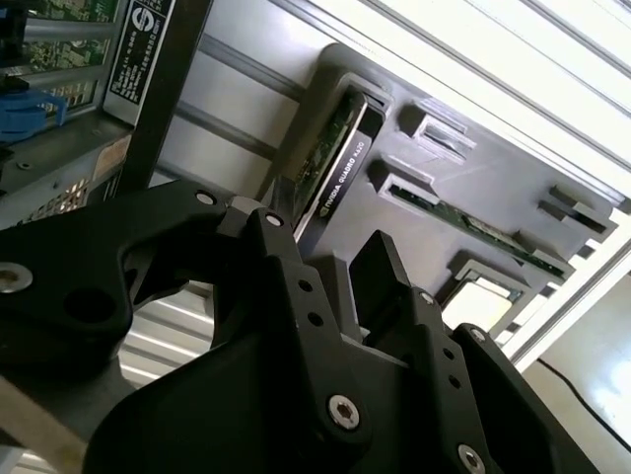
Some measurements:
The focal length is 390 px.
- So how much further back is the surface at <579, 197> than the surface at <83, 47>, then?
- 0.085 m
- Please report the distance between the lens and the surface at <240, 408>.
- 0.063 m
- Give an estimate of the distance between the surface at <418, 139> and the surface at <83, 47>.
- 0.163 m
